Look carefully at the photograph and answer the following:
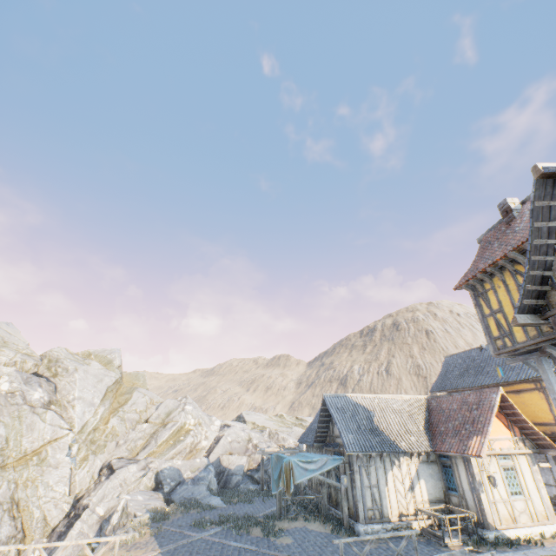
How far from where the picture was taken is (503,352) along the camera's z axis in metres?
10.1

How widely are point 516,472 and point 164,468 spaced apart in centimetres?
2285

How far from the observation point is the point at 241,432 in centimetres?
2884

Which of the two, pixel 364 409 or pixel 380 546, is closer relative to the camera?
pixel 380 546

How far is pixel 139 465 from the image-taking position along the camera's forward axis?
71.3 feet

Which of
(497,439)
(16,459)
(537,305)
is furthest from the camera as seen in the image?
(16,459)

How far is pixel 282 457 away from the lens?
1562 cm

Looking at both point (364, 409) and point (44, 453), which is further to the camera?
point (44, 453)

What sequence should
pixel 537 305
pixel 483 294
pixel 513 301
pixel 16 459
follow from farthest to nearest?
pixel 16 459, pixel 483 294, pixel 513 301, pixel 537 305

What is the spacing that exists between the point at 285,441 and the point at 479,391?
20.7 metres

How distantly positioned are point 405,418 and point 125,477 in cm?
2060

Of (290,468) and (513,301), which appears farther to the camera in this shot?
(290,468)

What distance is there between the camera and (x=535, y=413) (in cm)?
1594

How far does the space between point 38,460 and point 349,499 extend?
21.9 metres

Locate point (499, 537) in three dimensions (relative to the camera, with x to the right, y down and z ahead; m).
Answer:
(9.73, 11.41, 12.23)

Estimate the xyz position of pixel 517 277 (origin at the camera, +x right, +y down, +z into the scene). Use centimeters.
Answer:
(838, -2, 973)

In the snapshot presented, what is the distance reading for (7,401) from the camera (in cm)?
2109

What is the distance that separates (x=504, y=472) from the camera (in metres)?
14.0

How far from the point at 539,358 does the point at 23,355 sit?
3673 cm

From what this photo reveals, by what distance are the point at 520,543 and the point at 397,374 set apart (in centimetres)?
7047

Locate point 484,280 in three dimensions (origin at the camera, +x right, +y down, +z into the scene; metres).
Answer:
(8.12, 0.09, 10.94)

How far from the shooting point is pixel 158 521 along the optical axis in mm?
15266

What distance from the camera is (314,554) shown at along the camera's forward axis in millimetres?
11320
